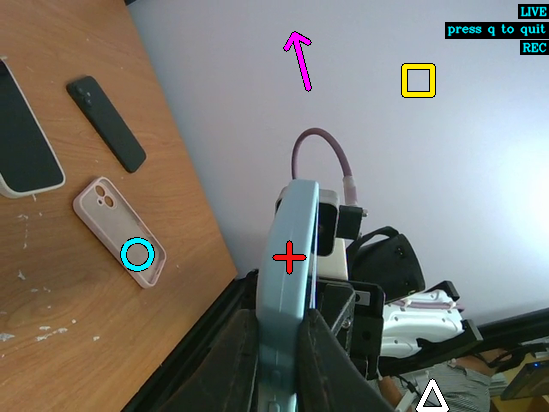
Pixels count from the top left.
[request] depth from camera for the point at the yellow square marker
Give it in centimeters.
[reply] 67.8 centimeters.
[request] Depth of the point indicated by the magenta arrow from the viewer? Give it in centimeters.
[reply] 72.3 centimeters.
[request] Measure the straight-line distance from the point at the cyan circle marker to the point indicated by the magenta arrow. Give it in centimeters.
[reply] 56.3 centimeters.
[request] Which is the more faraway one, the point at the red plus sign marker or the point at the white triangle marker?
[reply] The point at the white triangle marker.
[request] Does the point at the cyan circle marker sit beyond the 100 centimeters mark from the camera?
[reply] No.
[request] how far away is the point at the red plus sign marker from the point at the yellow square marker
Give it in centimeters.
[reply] 71.5 centimeters.
